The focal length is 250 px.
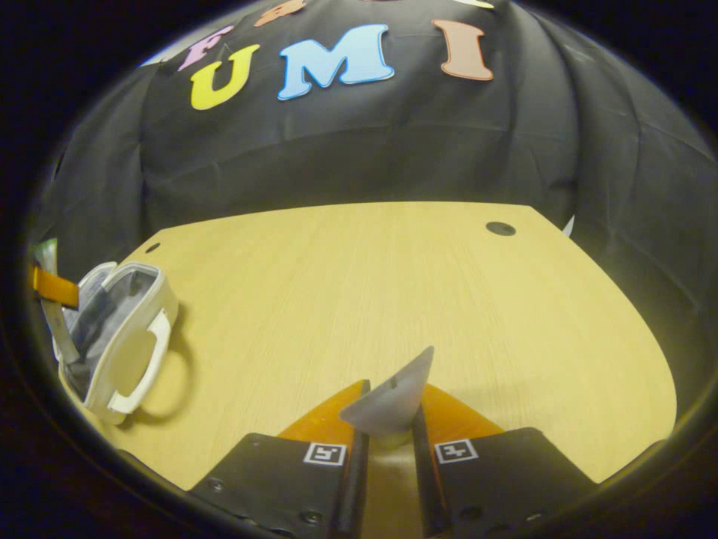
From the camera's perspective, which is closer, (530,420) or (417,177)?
(530,420)

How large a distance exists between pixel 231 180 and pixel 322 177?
0.348m

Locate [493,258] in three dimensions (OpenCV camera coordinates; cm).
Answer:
(19.1, -2.2, 31.4)

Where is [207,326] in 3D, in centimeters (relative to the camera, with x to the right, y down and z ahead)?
(-19.5, 7.5, 26.2)

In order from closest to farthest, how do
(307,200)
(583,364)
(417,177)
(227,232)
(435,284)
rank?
1. (583,364)
2. (435,284)
3. (227,232)
4. (417,177)
5. (307,200)

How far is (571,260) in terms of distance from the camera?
0.945 ft

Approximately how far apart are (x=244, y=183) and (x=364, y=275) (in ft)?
2.205

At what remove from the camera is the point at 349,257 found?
1.175 feet

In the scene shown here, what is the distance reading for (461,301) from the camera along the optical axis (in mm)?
251

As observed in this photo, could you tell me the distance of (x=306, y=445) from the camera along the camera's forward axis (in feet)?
0.226

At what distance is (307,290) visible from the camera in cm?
30.2

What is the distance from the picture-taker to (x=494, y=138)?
1.663 feet

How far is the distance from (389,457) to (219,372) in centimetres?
18.6

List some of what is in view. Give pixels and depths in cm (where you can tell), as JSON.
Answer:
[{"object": "suitcase", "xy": [120, 340]}, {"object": "grey skin care sachet", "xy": [393, 393], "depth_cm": 8.1}, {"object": "wooden table", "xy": [371, 299], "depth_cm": 27.3}]

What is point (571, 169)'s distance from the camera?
1.529ft

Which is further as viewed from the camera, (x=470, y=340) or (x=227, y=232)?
(x=227, y=232)

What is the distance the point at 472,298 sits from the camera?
9.93 inches

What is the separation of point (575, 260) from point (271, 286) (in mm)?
471
